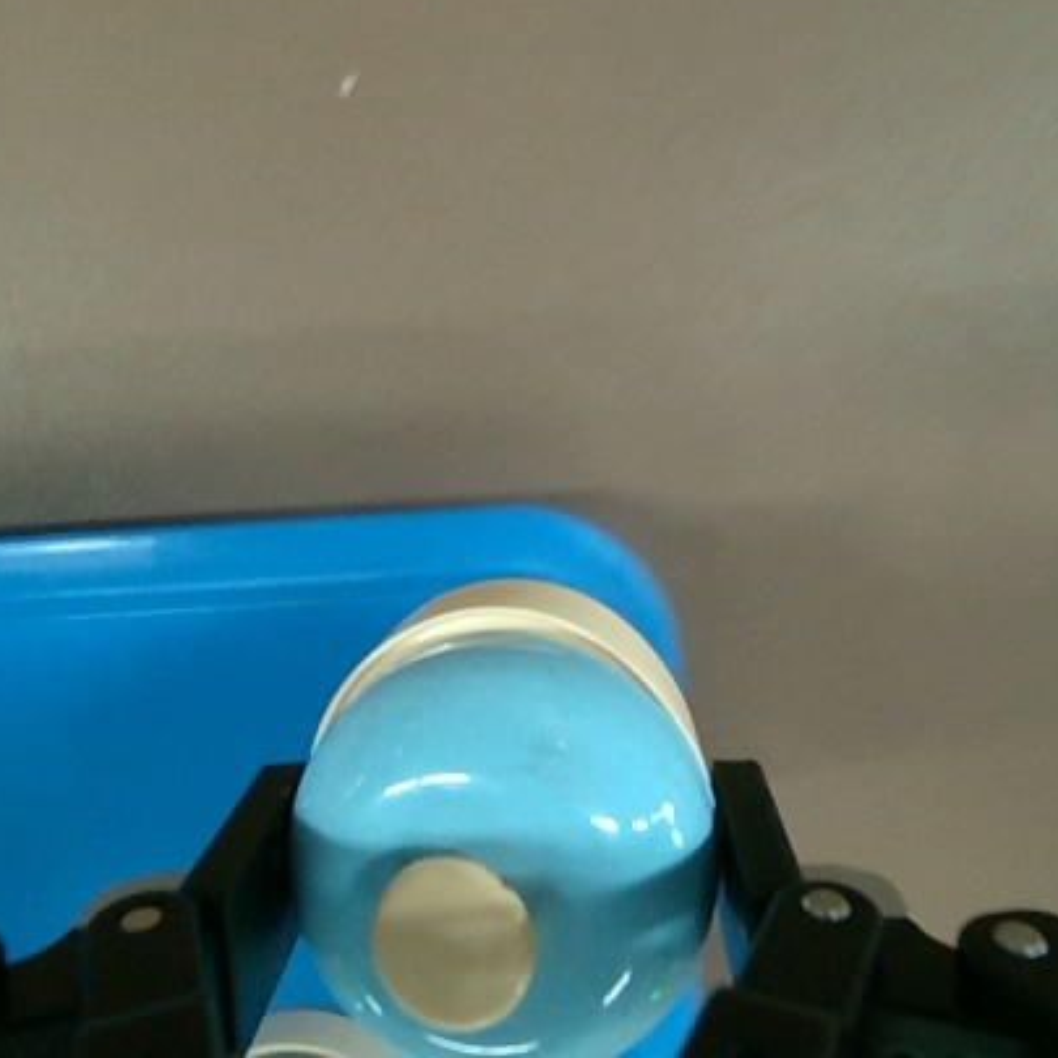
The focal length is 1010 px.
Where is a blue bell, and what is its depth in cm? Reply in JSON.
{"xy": [497, 863], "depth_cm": 11.7}
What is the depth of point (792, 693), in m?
0.257
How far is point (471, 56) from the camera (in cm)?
24.5
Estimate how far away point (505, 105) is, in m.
0.246
